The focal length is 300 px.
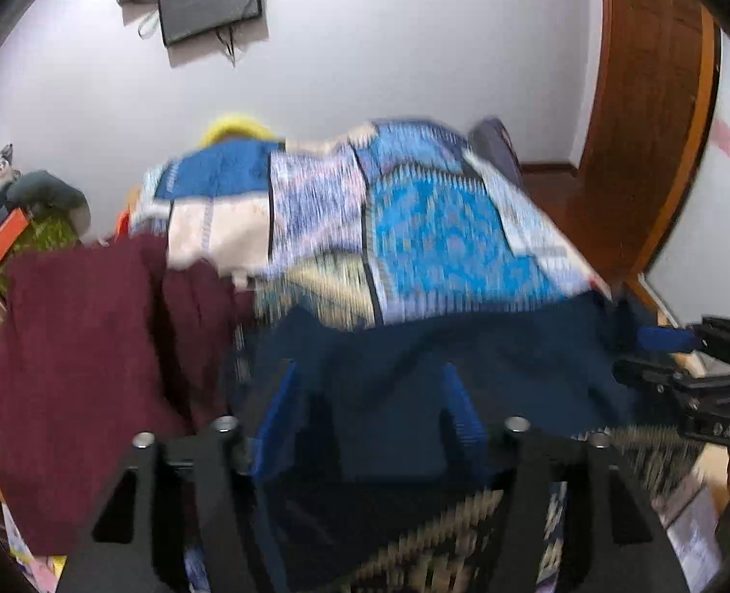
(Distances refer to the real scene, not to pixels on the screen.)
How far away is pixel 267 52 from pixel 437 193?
102.7cm

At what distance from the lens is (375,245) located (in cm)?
39.2

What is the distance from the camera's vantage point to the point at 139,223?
360mm

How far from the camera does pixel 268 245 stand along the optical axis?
0.43 meters

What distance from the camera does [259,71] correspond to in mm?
881

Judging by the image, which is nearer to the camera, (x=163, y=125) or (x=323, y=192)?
(x=323, y=192)

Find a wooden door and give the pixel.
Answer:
(651, 123)

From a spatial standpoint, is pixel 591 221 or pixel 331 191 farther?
pixel 591 221

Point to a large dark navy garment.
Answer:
(419, 366)

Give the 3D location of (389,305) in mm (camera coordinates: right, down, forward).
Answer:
(23, 8, 276)

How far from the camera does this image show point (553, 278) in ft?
1.21

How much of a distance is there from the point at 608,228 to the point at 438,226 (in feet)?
5.04

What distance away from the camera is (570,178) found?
1.60 metres

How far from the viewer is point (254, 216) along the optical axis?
0.43 meters

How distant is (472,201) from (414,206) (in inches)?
4.42

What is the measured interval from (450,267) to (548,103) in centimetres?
174.7

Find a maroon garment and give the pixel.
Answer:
(90, 366)

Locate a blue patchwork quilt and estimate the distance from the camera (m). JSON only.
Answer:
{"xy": [419, 230], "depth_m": 0.403}

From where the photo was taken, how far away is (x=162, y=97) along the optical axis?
796 millimetres

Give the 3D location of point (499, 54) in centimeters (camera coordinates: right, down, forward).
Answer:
(66.7, -120.8, 100.5)

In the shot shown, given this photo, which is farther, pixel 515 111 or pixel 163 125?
pixel 515 111
